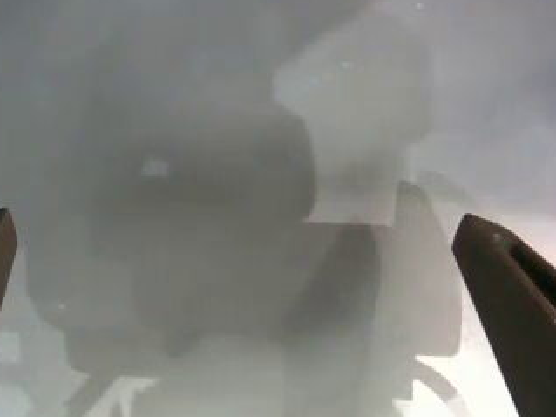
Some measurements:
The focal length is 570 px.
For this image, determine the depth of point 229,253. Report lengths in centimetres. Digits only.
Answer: 17.0
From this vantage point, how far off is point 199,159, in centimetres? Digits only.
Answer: 17.4
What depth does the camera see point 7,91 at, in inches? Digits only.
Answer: 7.0
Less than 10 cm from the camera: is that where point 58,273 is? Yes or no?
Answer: No.
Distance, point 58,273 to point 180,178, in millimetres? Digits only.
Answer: 48
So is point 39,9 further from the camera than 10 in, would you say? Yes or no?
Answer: No.
